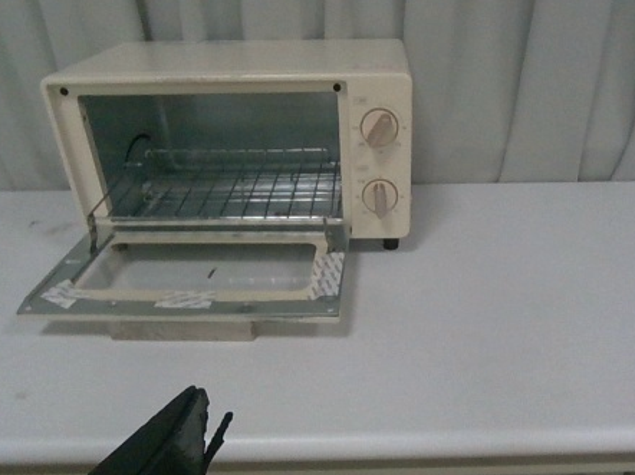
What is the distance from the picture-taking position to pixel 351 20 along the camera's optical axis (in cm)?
69.3

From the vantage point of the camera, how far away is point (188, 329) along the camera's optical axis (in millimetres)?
536

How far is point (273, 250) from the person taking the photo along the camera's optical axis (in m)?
0.640

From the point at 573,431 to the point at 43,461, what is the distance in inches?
15.76

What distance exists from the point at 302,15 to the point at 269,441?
0.496 metres

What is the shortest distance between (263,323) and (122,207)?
234mm

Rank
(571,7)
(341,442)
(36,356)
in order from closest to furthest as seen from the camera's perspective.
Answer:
(341,442) → (36,356) → (571,7)

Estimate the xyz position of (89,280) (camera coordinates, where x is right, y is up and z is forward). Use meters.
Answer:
(-0.227, -0.044, 0.594)

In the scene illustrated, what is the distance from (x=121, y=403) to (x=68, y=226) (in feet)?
1.184

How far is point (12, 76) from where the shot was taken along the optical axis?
0.771 meters

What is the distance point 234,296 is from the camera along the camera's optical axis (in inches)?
21.02

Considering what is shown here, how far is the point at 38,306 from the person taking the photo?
540 millimetres

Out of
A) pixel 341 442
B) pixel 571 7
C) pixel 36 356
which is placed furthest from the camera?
pixel 571 7

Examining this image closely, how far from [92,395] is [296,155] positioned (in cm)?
41.0

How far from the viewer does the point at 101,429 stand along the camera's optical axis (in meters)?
0.451

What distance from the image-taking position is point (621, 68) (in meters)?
0.699

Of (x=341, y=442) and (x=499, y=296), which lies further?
(x=499, y=296)

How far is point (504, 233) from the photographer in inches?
27.15

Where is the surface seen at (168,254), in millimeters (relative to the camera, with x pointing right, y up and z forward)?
(-160, -19, 639)

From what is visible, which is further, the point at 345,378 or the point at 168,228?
the point at 168,228

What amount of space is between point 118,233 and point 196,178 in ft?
0.496

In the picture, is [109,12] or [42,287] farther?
[109,12]

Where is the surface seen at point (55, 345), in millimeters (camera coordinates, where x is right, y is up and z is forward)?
(-239, -99, 540)
